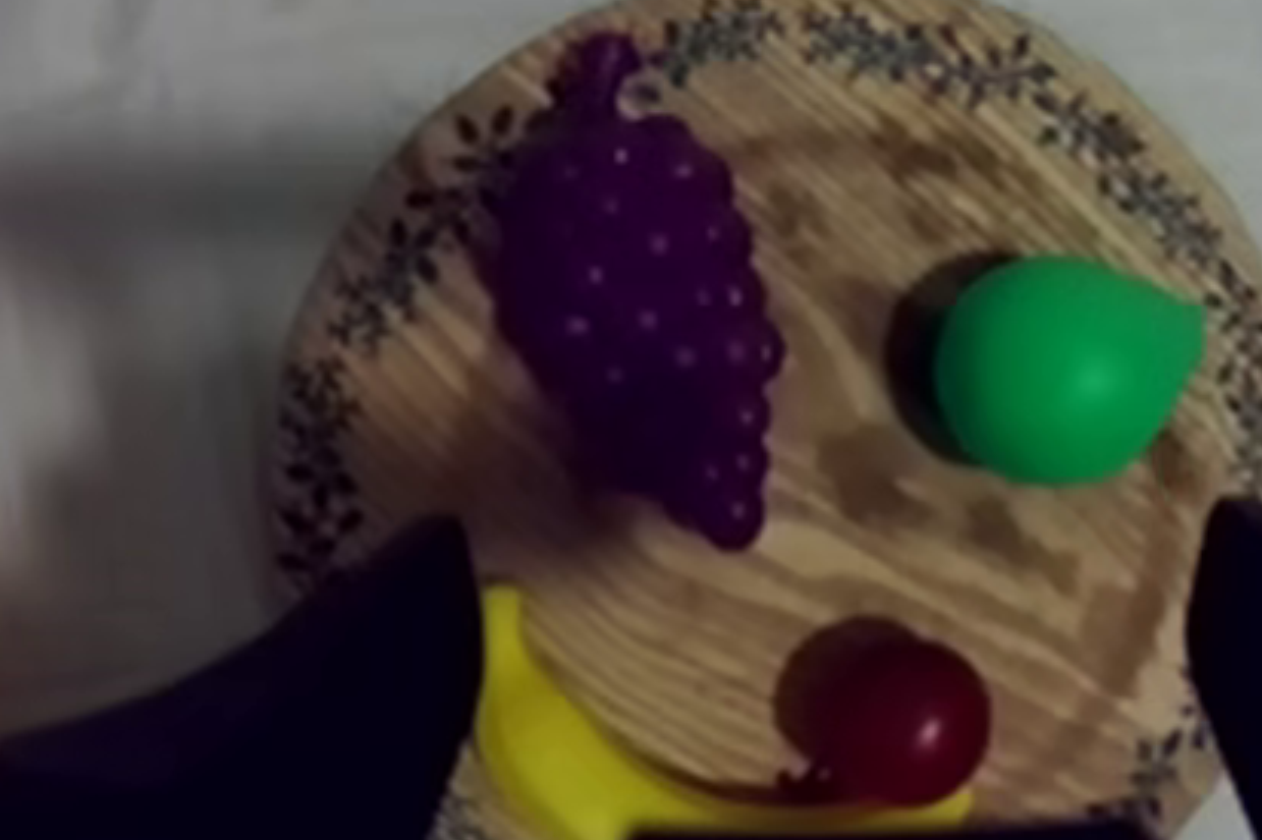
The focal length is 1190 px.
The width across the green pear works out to 2.7 in.
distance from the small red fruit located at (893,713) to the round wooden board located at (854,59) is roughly 7.5 in
